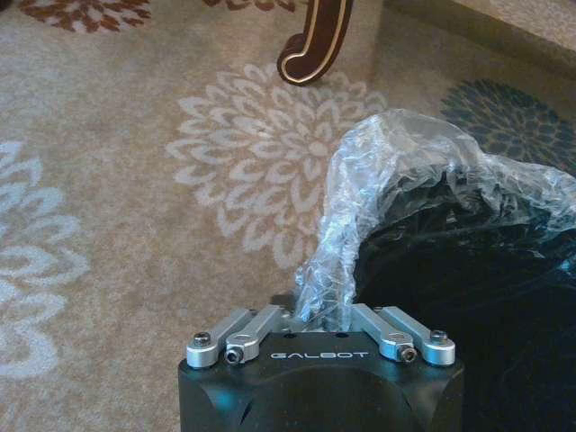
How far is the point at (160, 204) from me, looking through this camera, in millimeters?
456 mm
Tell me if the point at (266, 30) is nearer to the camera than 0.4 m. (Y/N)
N
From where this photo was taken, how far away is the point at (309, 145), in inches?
22.7 in
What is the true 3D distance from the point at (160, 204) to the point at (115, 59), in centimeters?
29.4 cm
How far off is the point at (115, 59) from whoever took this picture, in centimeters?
57.3 cm
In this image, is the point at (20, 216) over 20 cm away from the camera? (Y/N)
Y
